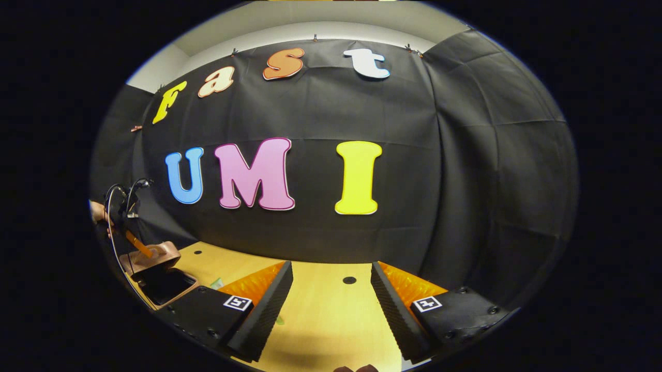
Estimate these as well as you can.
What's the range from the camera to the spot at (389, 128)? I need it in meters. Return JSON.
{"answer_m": 0.580}
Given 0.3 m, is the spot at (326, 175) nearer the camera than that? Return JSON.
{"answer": false}
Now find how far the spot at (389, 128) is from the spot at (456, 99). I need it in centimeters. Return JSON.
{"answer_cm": 38.7}
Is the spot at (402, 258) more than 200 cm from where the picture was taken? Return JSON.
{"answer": false}
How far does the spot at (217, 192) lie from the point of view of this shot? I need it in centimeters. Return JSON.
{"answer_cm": 62.3}
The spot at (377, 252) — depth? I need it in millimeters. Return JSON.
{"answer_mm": 648}
